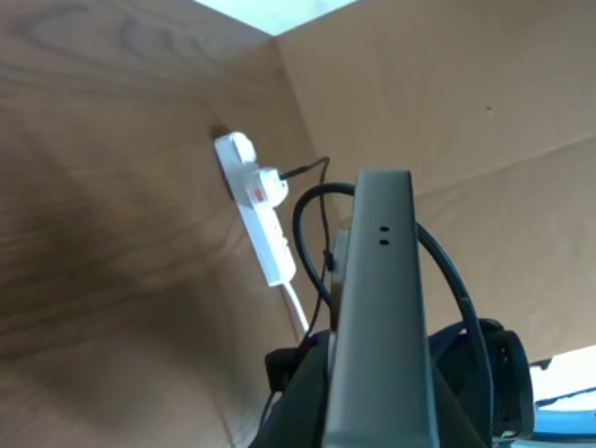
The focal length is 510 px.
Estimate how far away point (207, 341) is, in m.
0.51
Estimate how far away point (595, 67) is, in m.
0.94
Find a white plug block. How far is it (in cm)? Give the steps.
Location: (259, 188)
Endpoints: (237, 133), (294, 275)
Apparent size = √((294 − 237)² + (275 − 133)²) = 153 px
Physical size ≈ 20.4 cm
Distance = focal length × physical size / apparent size = 510 × 20.4 / 153 = 68.0 cm
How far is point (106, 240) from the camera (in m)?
0.42
